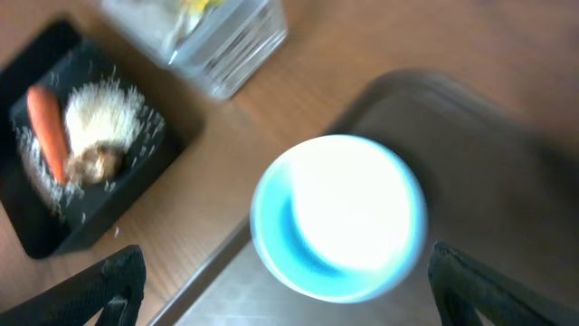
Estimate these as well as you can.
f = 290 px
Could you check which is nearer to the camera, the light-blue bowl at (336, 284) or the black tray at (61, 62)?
light-blue bowl
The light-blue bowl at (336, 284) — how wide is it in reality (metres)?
0.146
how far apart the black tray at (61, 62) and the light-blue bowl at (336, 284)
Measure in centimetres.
45.5
